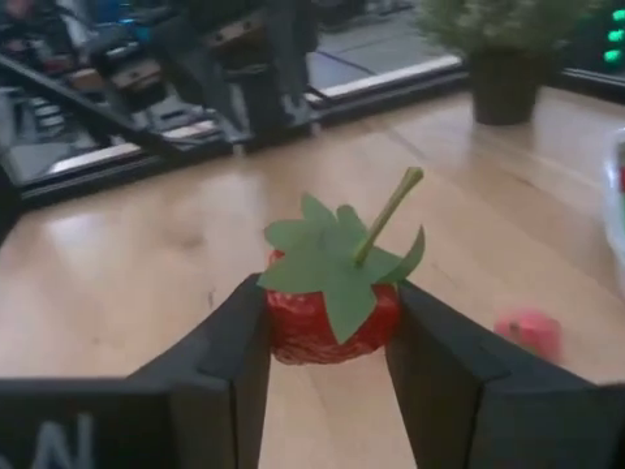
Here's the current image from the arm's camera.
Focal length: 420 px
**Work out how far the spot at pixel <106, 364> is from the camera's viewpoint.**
11.2 inches

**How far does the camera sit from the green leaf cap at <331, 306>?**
3.4 inches

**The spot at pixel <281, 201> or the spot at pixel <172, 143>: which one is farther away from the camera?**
the spot at pixel <172, 143>

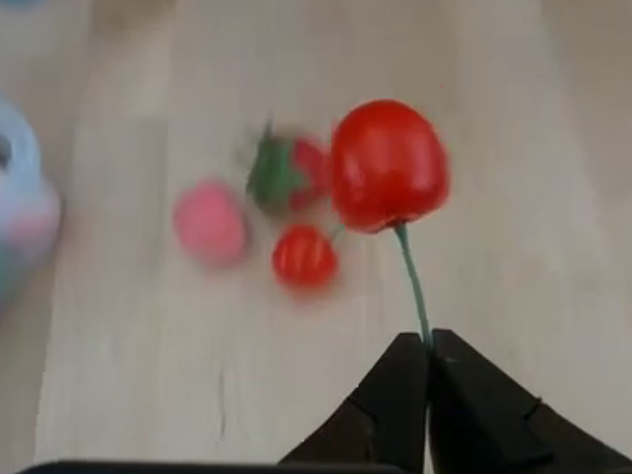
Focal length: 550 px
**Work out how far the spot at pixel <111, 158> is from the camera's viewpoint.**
10.4 inches

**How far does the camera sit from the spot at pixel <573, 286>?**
8.1 inches

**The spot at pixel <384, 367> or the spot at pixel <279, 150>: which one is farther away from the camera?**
the spot at pixel <279, 150>

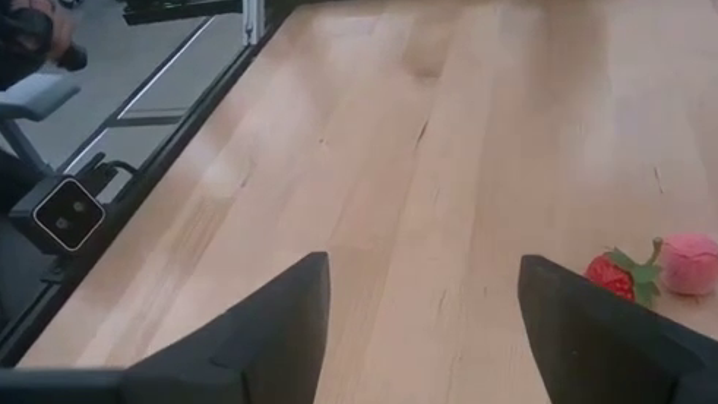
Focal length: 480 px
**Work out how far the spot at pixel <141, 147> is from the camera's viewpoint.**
18.6 inches

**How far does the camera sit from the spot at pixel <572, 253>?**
10.9 inches

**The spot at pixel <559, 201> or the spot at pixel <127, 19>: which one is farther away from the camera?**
the spot at pixel <127, 19>

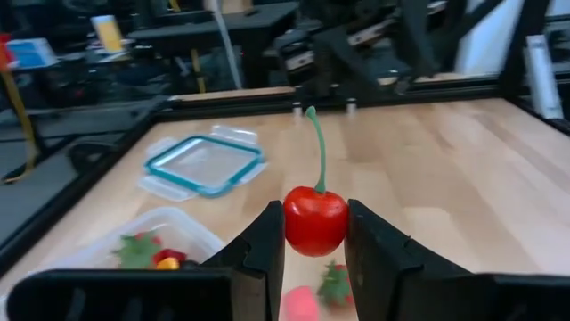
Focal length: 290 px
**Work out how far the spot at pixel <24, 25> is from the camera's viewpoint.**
117.5 inches

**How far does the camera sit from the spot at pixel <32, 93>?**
123.1 inches

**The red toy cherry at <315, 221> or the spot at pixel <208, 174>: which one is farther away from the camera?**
the spot at pixel <208, 174>

